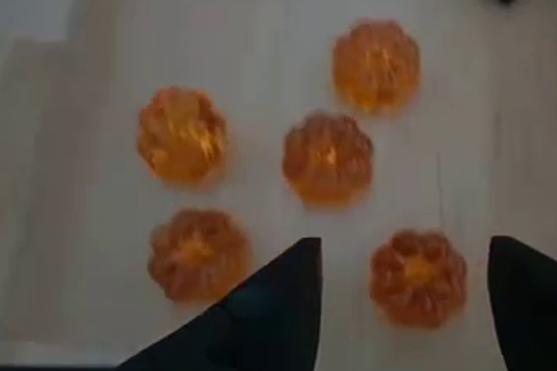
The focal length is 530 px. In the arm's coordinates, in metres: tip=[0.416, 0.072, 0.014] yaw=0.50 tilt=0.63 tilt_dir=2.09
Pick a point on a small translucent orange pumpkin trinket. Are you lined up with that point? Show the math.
Small translucent orange pumpkin trinket: at (417, 285)
Going straight down, the gripper lands at: (391, 268)
Offset right in the image ≈ 0.007 m
Offset up in the image ≈ -0.005 m
Image right, in the arm's axes = (cos(yaw), sin(yaw)) = (cos(0.50), sin(0.50)) = (0.878, 0.479)
Image up, in the arm's axes = (-sin(yaw), cos(yaw)) = (-0.479, 0.878)
Move = offset right × image right + offset up × image up = 0.007 × (0.878, 0.479) + (-0.005) × (-0.479, 0.878) = (0.009, -0.001) m
Target = tip + move = (0.416, 0.072) + (0.009, -0.001) = (0.425, 0.071) m
Distance to move = √(0.009² + (-0.001)²) = 0.009 m
Lined up (within 0.02 m)? 0.009 < 0.02, so yes
